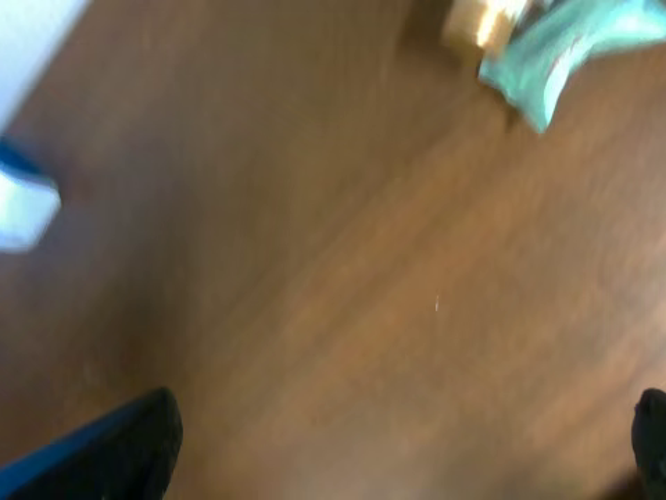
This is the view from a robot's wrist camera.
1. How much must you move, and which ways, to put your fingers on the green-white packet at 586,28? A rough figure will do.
right by 5 in / up by 3 in / forward by 12 in
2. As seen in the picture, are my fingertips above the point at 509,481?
yes
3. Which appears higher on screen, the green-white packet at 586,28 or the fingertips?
the green-white packet at 586,28
